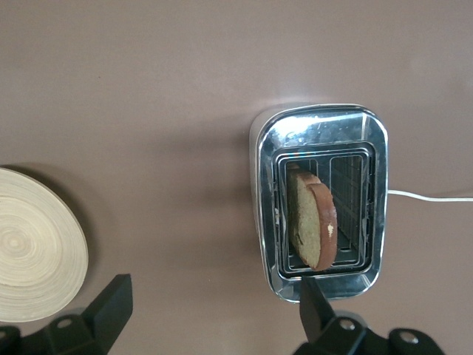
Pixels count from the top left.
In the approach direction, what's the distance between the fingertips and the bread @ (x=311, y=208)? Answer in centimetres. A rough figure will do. About 14 centimetres.
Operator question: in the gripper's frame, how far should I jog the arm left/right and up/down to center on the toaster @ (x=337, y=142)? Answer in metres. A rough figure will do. It's 0.12 metres right and 0.08 metres up.
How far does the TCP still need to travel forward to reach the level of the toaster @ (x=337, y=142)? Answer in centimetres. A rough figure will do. Estimated 16 centimetres.
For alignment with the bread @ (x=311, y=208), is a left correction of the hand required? No.
